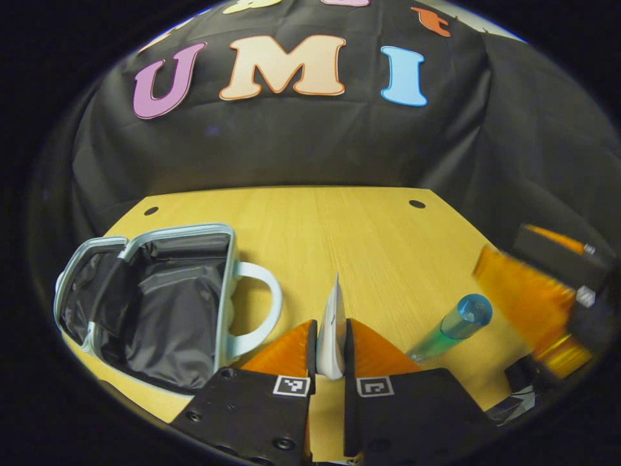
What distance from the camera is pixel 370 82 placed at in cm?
45.0

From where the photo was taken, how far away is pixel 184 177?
23.99 inches

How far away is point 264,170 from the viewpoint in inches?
24.78

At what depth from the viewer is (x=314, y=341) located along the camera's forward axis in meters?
0.10

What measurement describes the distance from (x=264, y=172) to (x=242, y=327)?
53.3cm

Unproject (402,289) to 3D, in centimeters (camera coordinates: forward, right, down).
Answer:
(30.6, 14.9, 10.7)

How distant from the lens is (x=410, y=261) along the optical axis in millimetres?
364

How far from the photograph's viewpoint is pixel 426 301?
279mm

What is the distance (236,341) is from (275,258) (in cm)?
20.5

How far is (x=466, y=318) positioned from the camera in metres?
0.12

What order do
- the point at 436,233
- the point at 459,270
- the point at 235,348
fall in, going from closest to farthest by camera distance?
the point at 235,348 → the point at 459,270 → the point at 436,233

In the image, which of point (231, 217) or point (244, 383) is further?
point (231, 217)

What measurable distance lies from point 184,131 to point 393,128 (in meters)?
0.67

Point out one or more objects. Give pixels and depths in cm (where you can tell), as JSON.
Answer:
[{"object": "pale squeeze tube", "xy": [330, 323], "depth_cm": 10.5}, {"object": "small light-blue suitcase", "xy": [148, 304]}, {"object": "wooden table", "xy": [341, 233], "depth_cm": 44.8}, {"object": "blue-capped green bottle", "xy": [449, 326], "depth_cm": 13.6}]

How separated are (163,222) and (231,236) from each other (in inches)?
13.88

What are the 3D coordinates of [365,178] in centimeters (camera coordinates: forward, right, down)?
(67.9, 18.9, -21.5)

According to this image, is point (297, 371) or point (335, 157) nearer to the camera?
point (297, 371)

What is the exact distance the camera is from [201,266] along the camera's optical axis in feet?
1.08
